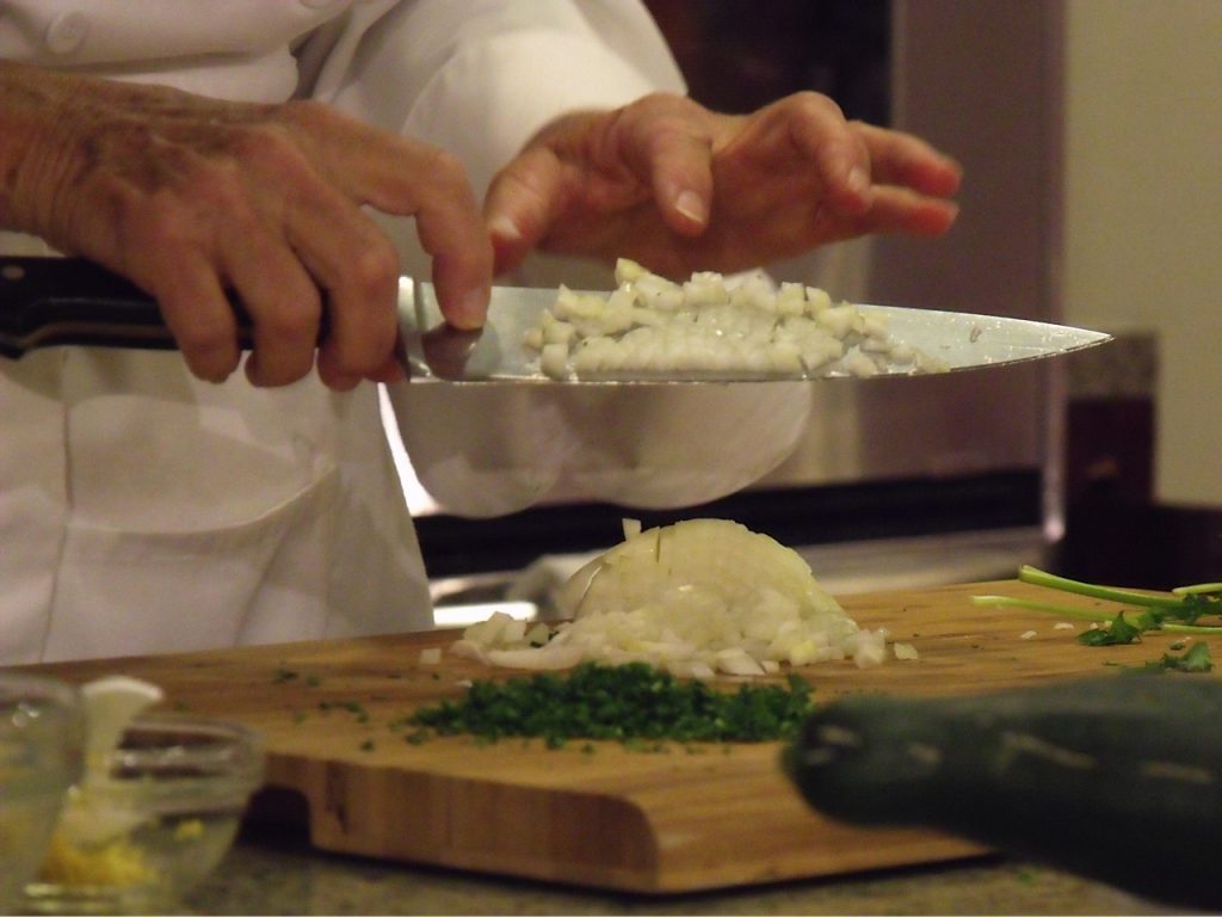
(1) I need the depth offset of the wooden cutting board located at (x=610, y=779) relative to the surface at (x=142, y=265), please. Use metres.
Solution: -0.162
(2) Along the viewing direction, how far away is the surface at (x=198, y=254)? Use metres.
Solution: 1.141
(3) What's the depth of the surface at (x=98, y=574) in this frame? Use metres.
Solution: 1.317
